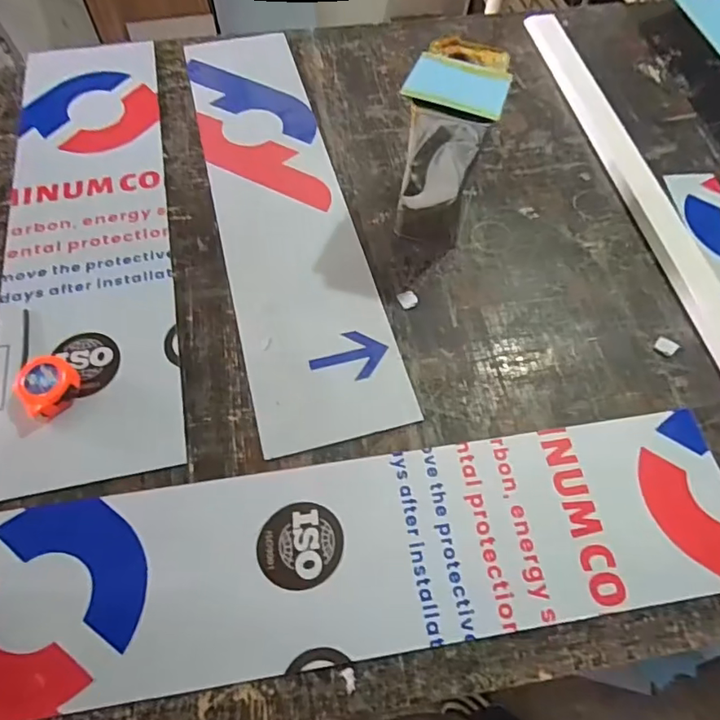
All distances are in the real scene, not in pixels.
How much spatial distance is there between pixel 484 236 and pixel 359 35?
0.600m

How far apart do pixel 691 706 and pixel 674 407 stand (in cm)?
98.0

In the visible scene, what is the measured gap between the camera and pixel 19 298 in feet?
2.508

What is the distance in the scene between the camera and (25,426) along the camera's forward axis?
68.9cm

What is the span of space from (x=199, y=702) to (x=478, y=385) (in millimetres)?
496

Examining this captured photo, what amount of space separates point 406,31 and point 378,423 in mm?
917

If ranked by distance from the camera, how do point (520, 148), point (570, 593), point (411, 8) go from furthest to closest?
point (411, 8)
point (520, 148)
point (570, 593)

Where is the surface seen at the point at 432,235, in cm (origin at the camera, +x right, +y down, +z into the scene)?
(11.7, -20.1, 84.8)

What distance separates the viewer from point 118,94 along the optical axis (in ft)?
3.288

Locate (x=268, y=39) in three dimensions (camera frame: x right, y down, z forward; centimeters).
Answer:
(-19.1, -67.0, 109.2)

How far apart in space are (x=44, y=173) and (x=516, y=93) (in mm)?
894

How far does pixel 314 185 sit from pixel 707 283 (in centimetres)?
63.7

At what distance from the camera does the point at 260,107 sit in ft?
3.261

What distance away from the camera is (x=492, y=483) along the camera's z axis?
25.69 inches

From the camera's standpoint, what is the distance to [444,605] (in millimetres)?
585

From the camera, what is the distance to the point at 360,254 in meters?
0.826

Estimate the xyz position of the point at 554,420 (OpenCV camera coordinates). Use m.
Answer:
(0.260, 0.081, 0.701)

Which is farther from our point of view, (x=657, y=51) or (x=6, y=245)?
(x=657, y=51)

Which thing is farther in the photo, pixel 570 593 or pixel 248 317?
pixel 248 317

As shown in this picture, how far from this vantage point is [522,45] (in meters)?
1.122

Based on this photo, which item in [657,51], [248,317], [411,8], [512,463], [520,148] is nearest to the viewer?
[512,463]

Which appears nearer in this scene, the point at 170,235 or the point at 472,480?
the point at 472,480

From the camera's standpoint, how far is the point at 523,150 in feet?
3.150
